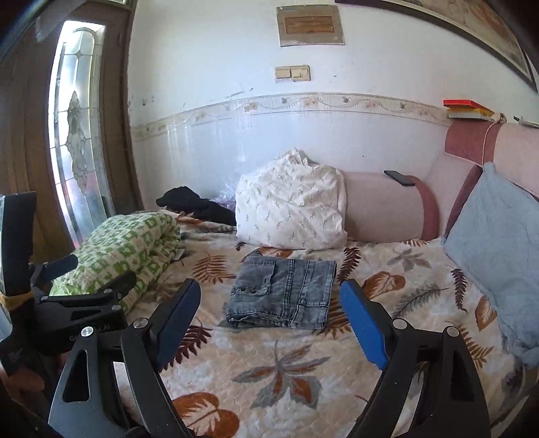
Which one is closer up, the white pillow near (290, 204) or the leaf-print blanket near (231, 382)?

leaf-print blanket

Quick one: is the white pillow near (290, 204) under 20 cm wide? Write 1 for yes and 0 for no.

0

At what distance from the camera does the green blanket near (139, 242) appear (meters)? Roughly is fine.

0.47

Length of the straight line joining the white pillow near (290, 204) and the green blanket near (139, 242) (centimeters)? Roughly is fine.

49

